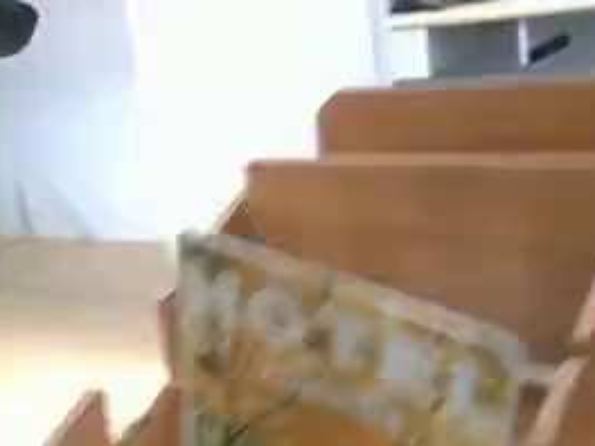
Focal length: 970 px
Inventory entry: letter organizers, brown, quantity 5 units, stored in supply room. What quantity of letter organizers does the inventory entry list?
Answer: 5 units
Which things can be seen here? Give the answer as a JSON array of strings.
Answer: ["tiered brown holder", "card with large white letters", "pale surface", "grey and white shelf", "dark items on the shelf", "dark object at the top left edge"]
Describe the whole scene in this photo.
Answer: A tiered brown holder, like a desktop organizer, stands on a pale surface, with a blurry card or picture bearing large white letters in front of it. Behind is a very bright, whitish background, and at the top right there is a grey and white shelf with dark items on it.
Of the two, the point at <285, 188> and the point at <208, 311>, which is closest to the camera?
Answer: point at <208, 311>
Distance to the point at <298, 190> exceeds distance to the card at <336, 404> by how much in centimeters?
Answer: 9.8
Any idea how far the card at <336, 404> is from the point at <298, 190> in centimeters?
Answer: 10.5
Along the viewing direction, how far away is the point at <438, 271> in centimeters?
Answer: 24.7
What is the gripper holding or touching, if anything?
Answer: No gripper fingers can be clearly made out, so it isn't plain that anything is being held.
